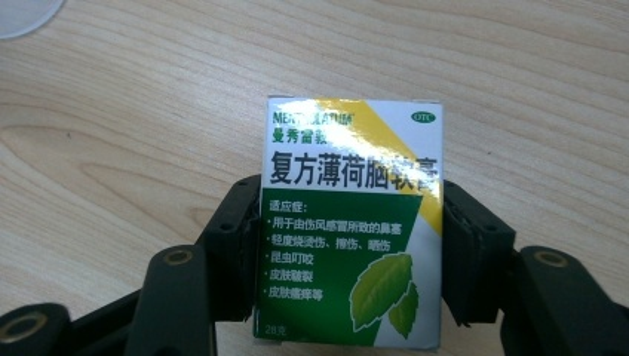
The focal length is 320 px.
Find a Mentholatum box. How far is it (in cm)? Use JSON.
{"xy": [352, 198], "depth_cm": 8.2}
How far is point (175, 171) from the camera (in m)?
0.129
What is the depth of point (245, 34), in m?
0.134
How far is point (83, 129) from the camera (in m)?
0.132
